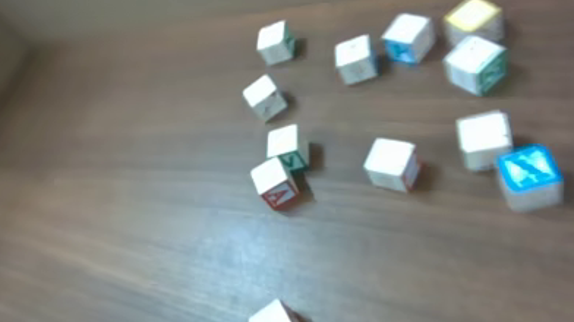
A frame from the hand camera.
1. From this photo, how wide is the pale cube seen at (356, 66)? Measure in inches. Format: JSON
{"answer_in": 1.4}
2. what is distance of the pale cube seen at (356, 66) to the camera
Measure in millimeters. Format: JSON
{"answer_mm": 455}
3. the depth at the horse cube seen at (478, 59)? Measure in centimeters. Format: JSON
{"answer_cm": 38.0}
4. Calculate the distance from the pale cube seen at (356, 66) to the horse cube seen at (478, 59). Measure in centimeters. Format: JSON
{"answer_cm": 11.0}
